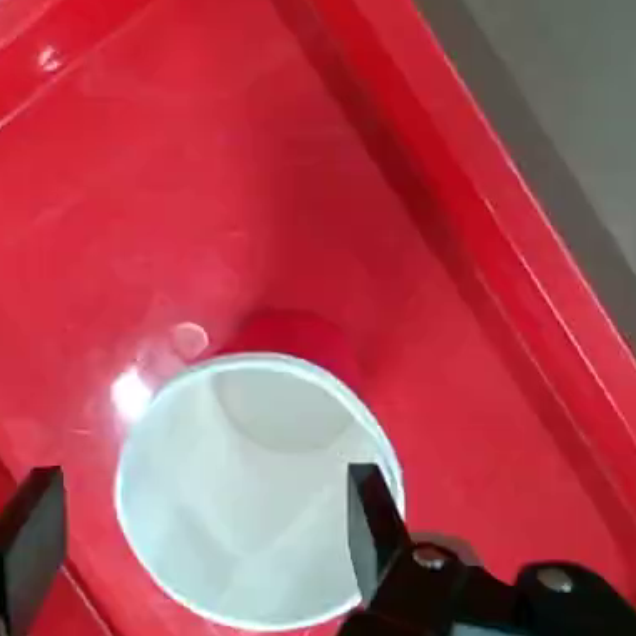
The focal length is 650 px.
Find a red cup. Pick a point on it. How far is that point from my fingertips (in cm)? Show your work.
Where the fingertips would meet: at (210, 481), depth ≈ 15.6 cm
Red cup: at (259, 486), depth ≈ 22.1 cm
Forward = object depth - fingertip depth = 22.1 - 15.6 = 6.5 cm
Right of the fingertips ≈ 1.3 cm
Down from the fingertips ≈ 2.5 cm
Total distance = sqrt(forward^2 + right^2 + down^2) = sqrt(6.5^2 + 1.3^2 + 2.5^2) = 7.1 cm
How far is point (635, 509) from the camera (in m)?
0.236
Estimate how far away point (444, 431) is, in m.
0.246
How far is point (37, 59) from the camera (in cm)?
23.0
